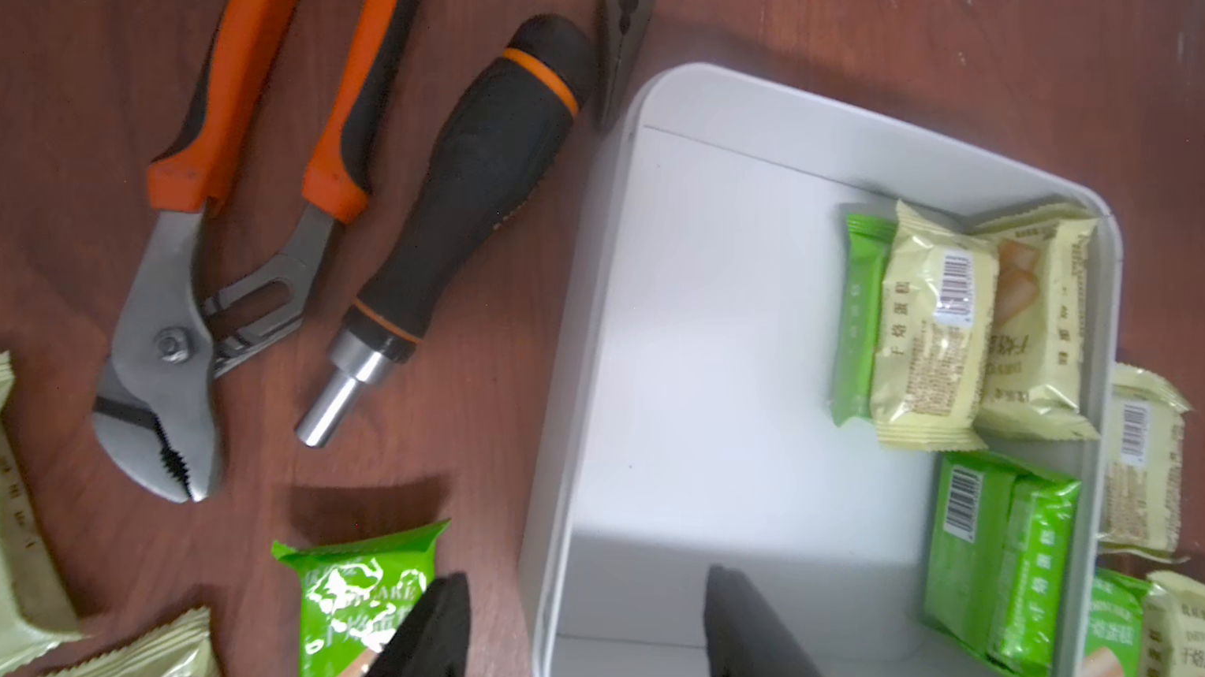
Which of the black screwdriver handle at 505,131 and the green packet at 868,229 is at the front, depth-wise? The black screwdriver handle.
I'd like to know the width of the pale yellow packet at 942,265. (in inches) 1.6 in.
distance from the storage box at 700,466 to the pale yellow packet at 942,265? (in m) 0.116 m.
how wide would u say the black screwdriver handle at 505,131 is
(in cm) 3.0 cm.
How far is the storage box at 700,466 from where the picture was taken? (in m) 0.211 m.
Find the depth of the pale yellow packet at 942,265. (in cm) 19.8 cm.
